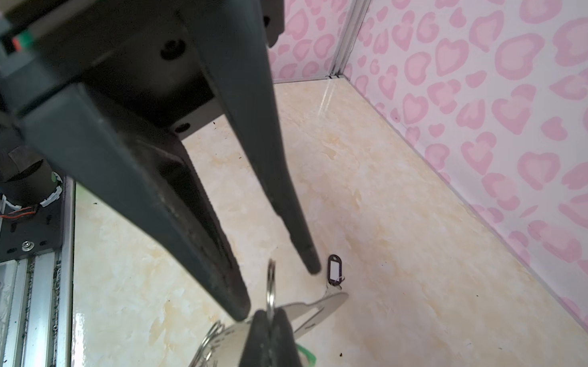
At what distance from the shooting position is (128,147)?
0.069 meters

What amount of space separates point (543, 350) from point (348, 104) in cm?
57.8

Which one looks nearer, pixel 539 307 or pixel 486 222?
pixel 539 307

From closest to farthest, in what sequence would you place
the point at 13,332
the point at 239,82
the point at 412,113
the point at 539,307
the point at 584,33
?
the point at 239,82, the point at 13,332, the point at 584,33, the point at 539,307, the point at 412,113

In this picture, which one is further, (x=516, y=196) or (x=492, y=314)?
(x=516, y=196)

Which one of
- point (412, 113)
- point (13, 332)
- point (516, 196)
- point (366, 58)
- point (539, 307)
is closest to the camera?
point (13, 332)

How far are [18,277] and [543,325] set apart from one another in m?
0.766

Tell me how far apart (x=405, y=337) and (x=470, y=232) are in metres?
0.268

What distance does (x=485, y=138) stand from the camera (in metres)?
0.584

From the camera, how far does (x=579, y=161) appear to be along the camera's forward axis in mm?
478

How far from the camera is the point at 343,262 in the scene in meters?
0.450

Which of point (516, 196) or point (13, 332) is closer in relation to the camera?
point (13, 332)

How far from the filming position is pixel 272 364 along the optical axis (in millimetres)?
72

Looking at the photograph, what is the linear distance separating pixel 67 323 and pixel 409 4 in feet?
2.814

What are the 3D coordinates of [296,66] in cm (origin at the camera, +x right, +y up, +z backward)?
(0.4, 34.2, -83.0)

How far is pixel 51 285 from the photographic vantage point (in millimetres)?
323

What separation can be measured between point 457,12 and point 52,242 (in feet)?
2.682

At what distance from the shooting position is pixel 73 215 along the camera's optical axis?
0.381 meters

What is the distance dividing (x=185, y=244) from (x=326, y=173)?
0.501 meters

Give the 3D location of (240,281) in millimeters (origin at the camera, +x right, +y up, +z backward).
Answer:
(-20, -33, -97)

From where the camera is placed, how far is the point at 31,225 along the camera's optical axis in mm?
348

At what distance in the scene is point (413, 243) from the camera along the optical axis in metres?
0.510

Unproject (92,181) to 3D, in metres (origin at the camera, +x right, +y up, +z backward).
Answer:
(-0.054, 0.001, -0.066)
